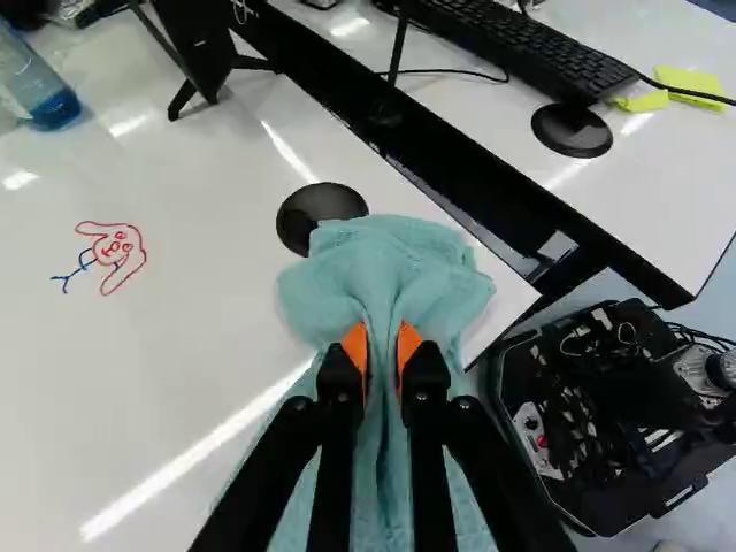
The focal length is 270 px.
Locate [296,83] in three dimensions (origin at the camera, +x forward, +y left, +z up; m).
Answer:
(0.371, 0.112, 0.277)

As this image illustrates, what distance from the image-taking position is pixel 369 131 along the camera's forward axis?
341 mm

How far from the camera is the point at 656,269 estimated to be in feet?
0.764

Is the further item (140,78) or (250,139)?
(140,78)

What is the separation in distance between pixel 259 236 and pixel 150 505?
8.33 inches

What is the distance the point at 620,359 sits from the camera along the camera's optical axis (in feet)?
2.463

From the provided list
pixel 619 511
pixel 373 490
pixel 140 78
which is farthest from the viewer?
pixel 619 511

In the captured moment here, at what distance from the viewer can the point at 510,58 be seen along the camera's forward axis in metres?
0.330

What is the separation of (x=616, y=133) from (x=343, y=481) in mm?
424

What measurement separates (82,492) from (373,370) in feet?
0.709

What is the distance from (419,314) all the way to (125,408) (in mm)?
225

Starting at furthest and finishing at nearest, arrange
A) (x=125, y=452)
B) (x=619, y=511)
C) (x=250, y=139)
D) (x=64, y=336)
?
(x=619, y=511) → (x=250, y=139) → (x=64, y=336) → (x=125, y=452)

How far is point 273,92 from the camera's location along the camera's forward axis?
1.140ft

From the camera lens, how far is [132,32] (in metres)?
0.422

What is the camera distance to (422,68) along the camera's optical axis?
0.355m

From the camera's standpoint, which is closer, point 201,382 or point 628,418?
point 201,382

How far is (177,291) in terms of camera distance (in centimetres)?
23.6

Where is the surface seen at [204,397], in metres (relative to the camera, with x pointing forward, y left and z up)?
(0.201, 0.128, -0.081)

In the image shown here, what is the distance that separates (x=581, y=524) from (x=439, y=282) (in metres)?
0.917

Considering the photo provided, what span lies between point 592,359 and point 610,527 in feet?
1.364

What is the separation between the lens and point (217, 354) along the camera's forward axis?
21.3 centimetres

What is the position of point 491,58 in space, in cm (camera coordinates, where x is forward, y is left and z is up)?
(34.8, -14.5, 29.5)
